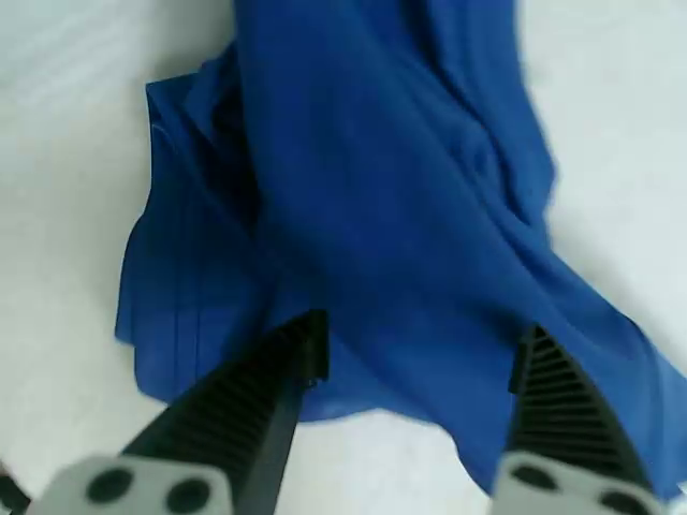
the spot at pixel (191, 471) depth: 7.4 cm.
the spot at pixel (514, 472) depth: 7.6 cm.
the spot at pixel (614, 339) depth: 16.4 cm.
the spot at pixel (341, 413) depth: 18.0 cm.
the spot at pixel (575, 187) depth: 16.4 cm.
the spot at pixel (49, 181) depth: 16.3 cm.
